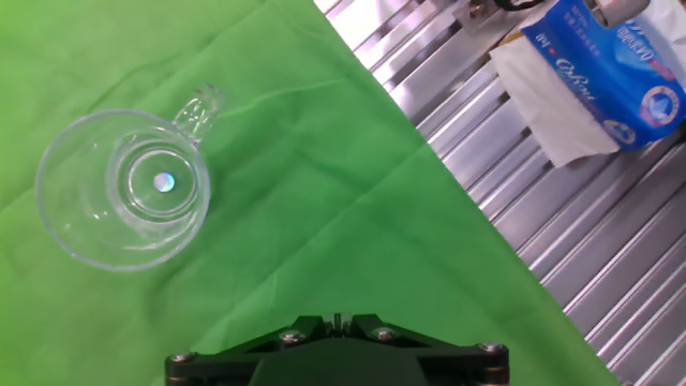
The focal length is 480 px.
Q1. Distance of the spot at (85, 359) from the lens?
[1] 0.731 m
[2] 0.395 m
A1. [2] 0.395 m

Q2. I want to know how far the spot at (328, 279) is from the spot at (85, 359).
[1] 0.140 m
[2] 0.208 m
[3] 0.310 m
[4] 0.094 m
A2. [2] 0.208 m

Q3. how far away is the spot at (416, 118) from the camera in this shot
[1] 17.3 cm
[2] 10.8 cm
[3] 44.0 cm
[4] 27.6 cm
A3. [3] 44.0 cm

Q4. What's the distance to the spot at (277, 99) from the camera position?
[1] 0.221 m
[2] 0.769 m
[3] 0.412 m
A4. [3] 0.412 m

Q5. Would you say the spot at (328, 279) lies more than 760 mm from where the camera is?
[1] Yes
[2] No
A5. [2] No

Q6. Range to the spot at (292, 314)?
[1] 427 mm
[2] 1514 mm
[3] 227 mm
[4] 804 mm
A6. [1] 427 mm

